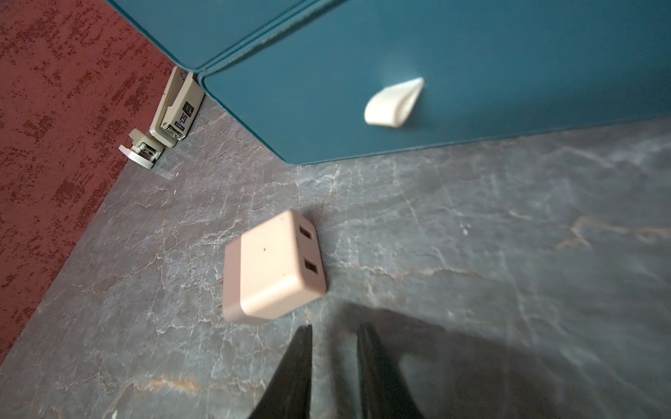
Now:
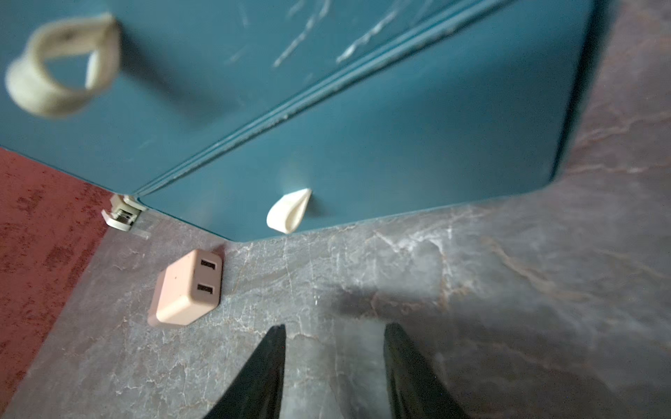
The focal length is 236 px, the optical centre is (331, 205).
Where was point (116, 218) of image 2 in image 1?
[139, 152]
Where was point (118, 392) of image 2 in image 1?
[160, 331]
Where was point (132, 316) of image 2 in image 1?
[168, 252]
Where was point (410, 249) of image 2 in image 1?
[637, 162]
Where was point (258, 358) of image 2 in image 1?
on the gripper
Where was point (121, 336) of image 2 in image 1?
[155, 273]
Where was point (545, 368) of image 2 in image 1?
out of view
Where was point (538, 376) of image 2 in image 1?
out of view
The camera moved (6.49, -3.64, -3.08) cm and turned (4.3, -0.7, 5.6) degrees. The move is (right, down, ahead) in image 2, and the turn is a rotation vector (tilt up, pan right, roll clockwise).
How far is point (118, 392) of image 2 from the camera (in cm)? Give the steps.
In image 1: (160, 331)
Lens distortion: small, but non-square pixels can throw off triangulation
Depth by eye ≈ 19.8 cm
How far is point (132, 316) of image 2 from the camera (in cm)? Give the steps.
In image 1: (168, 252)
Lens distortion: small, but non-square pixels can throw off triangulation
Depth by eye ≈ 24.4 cm
